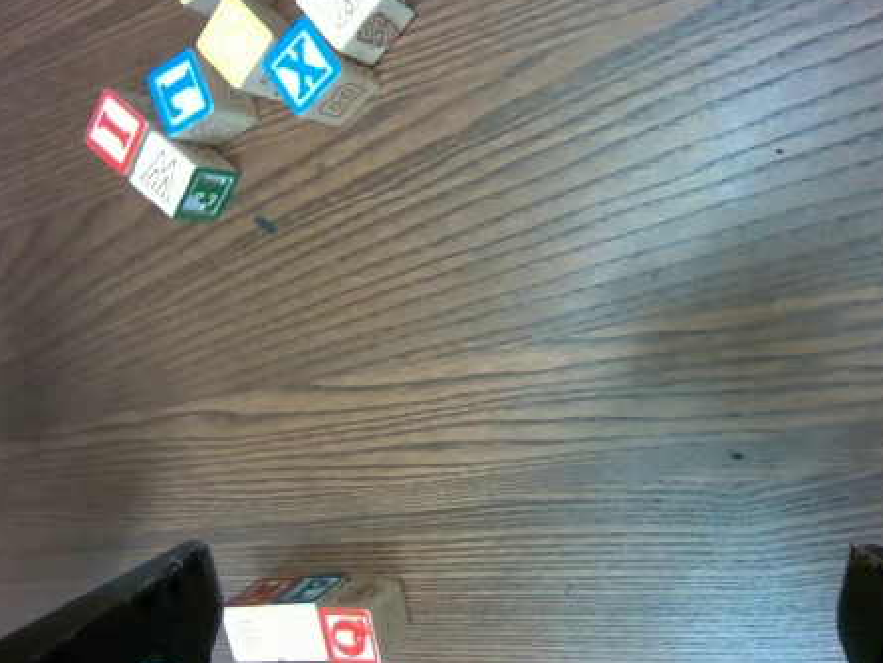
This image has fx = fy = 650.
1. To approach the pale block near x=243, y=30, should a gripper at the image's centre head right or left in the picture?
left
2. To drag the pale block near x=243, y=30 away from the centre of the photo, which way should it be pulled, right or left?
left
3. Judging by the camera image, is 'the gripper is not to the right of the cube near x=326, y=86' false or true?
false
